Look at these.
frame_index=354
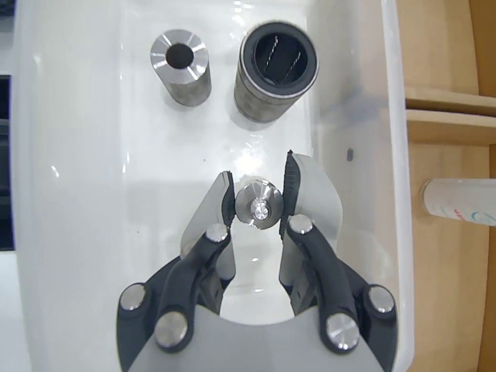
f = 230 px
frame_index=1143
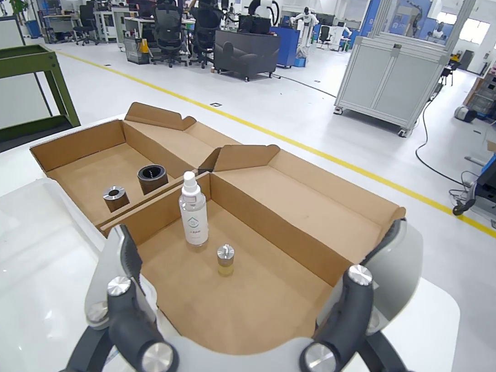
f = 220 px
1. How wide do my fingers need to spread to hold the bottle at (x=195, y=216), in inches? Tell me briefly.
Best guess: 1.5 inches.
